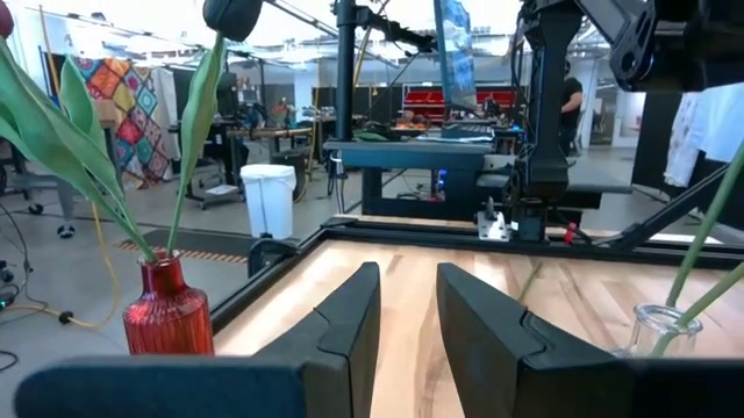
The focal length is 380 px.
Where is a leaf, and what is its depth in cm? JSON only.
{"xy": [76, 98], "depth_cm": 26.0}
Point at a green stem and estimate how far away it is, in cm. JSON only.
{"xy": [663, 344], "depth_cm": 20.1}
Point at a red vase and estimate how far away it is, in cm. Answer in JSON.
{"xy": [166, 318], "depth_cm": 27.5}
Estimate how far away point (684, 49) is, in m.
0.33
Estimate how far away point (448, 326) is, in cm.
9.4
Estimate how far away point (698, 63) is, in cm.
32.3
